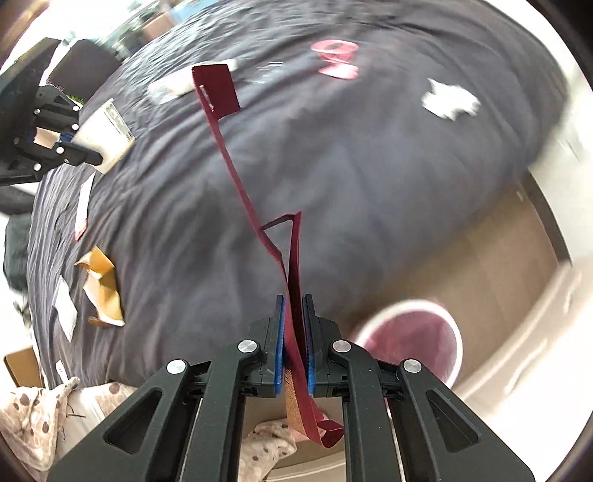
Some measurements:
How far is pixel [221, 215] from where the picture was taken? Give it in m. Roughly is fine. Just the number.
0.28

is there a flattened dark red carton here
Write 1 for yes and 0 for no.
1

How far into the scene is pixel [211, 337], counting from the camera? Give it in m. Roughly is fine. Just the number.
0.27

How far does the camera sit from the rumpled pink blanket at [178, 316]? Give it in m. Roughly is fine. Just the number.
can't see any rumpled pink blanket

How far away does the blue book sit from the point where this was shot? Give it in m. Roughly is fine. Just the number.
not in the image

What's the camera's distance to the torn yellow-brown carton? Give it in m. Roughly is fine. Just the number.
0.29

